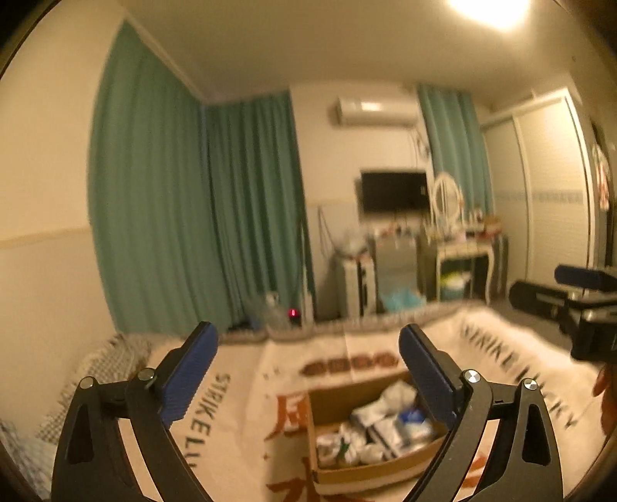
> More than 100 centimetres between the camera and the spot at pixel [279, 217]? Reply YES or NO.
YES
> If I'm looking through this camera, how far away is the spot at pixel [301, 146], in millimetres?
2189 millimetres
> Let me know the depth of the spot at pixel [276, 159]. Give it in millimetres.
2224 millimetres
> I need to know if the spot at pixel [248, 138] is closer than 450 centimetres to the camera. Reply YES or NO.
YES
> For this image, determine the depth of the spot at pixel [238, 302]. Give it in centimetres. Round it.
241 centimetres
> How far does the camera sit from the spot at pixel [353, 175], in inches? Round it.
87 inches
